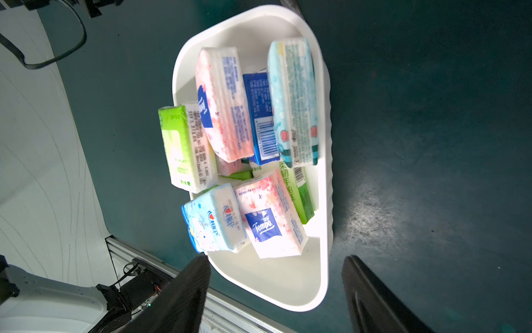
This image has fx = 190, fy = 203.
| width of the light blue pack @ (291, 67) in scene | 2.9 centimetres |
